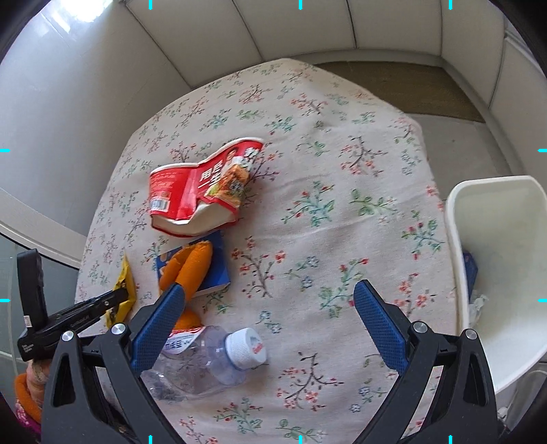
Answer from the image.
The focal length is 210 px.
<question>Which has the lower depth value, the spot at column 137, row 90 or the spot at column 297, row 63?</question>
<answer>The spot at column 297, row 63 is in front.</answer>
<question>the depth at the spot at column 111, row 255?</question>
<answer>Looks like 11.1 in.</answer>
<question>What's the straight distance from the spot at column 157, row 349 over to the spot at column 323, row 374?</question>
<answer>About 5.0 in.</answer>
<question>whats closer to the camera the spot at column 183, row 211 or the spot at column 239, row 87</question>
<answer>The spot at column 183, row 211 is the nearer one.</answer>
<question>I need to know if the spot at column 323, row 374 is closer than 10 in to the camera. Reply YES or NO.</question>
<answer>YES</answer>
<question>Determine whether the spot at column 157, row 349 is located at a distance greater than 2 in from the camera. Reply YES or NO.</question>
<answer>YES</answer>
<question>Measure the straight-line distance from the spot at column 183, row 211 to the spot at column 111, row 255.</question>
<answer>8.5 in</answer>
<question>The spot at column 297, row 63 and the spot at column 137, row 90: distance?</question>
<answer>Roughly 25.2 in in a straight line.</answer>
